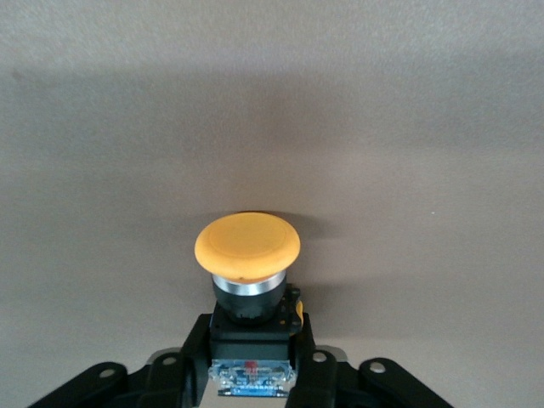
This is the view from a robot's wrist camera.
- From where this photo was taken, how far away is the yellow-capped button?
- 11.9 centimeters
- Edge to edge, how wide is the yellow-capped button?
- 3.8 centimeters
